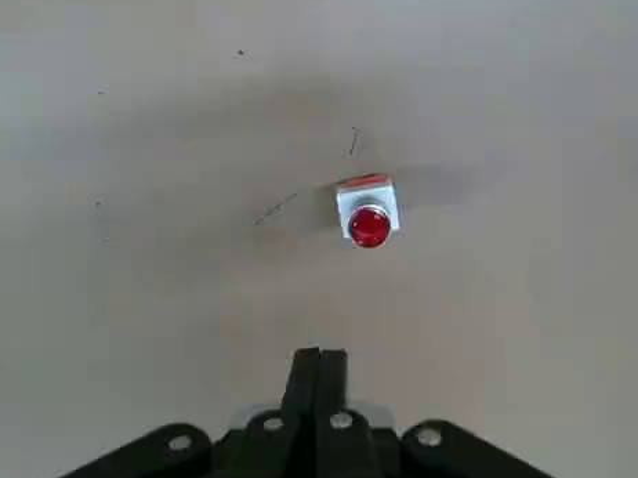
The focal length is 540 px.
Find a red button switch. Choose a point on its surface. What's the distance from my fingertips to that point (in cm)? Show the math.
Where the fingertips would meet: pixel (324, 372), depth ≈ 15.6 cm
Red button switch: pixel (369, 223), depth ≈ 32.1 cm
Ahead = object depth - fingertip depth = 32.1 - 15.6 = 16.5 cm
Right of the fingertips ≈ 1.8 cm
Down from the fingertips ≈ -3.2 cm
Straight-line distance = √(ahead² + right² + down²) = √(16.5² + 1.8² + (-3.2)²) = 16.9 cm
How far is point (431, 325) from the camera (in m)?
0.408
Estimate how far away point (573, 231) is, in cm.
38.7
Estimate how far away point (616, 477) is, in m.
0.443
